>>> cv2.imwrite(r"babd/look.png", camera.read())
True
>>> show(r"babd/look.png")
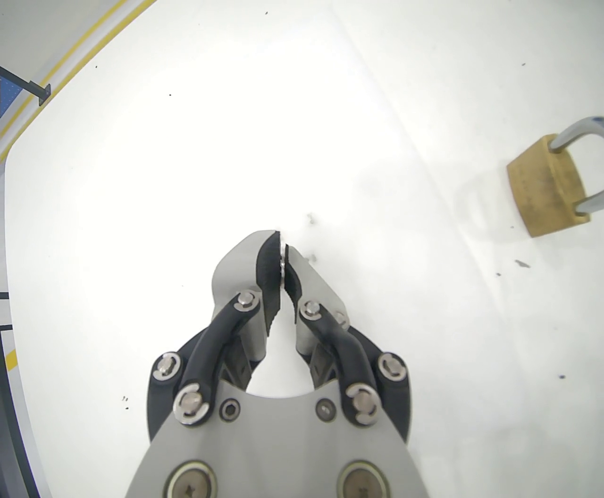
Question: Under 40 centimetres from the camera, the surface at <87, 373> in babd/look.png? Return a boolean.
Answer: True

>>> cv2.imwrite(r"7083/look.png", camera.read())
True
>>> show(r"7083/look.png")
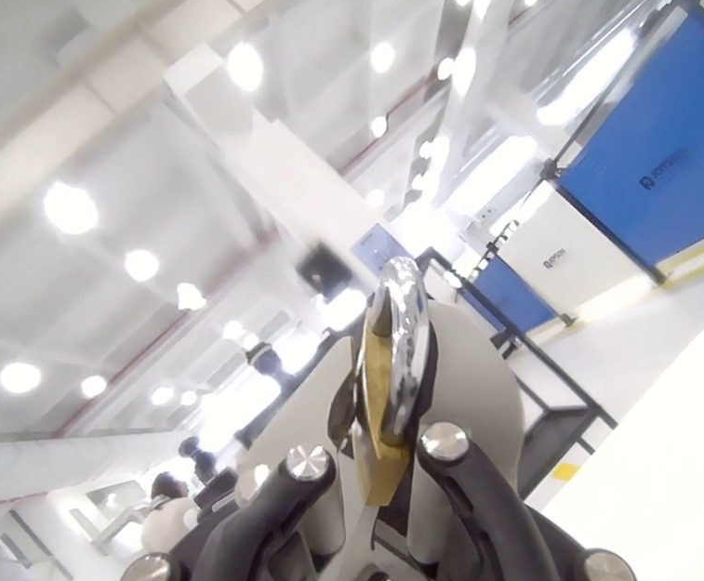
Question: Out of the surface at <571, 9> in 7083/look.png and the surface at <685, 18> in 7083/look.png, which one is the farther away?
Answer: The surface at <571, 9> in 7083/look.png.

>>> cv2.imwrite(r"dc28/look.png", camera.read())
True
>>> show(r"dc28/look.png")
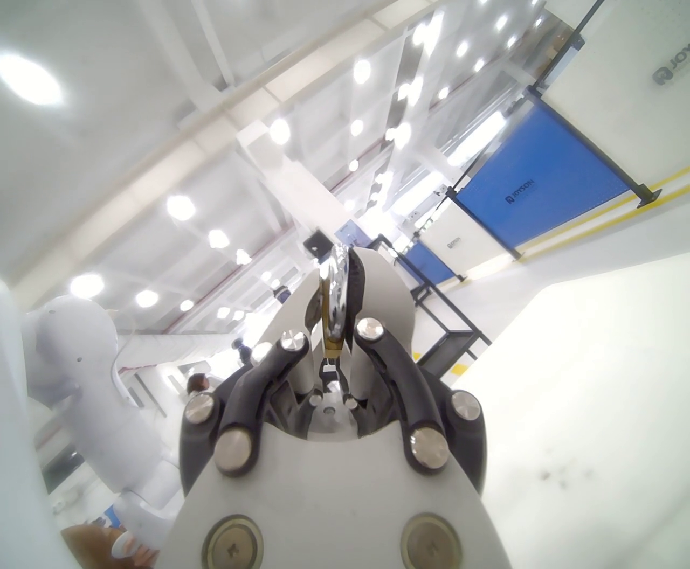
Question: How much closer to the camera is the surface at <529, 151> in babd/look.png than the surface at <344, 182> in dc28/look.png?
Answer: 460.3 centimetres.

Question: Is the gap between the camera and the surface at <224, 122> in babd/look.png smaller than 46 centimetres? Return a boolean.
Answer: True

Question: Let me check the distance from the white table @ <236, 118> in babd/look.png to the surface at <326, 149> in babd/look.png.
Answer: About 8.4 centimetres.

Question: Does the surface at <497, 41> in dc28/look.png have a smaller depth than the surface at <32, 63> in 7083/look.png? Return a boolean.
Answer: False

